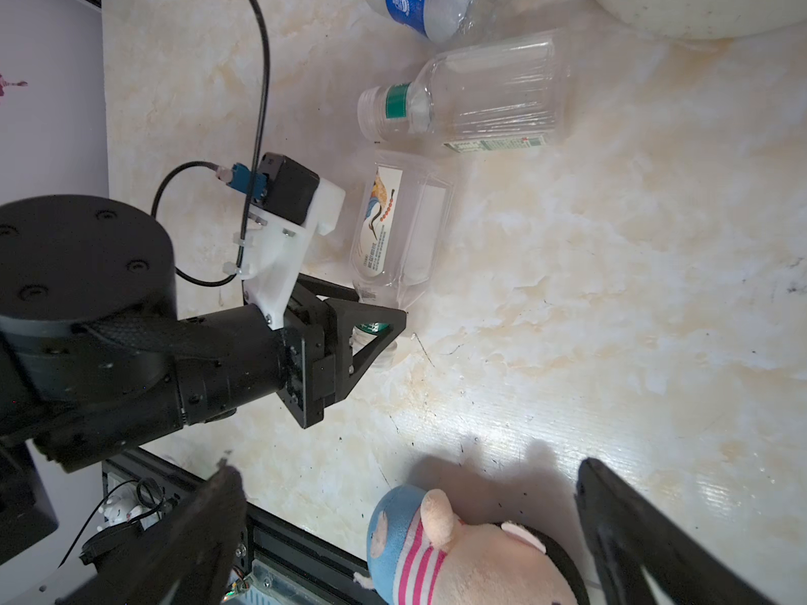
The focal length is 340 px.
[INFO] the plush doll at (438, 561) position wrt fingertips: right 2.4 cm, down 20.2 cm, forward 8.0 cm
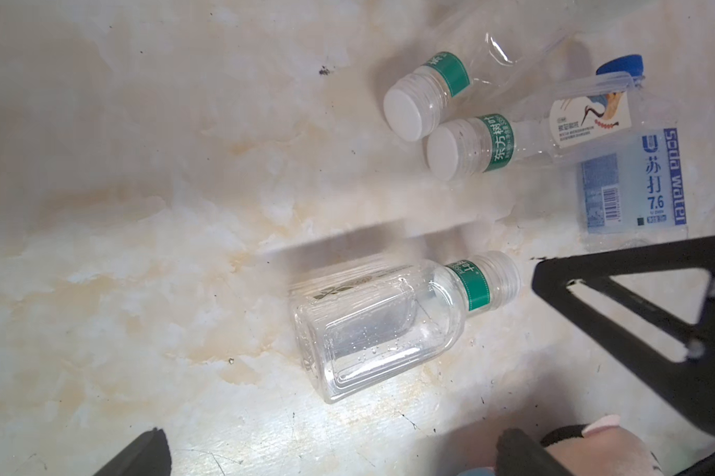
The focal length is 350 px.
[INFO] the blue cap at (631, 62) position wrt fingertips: right 26.4 cm, up 9.0 cm, forward 27.1 cm
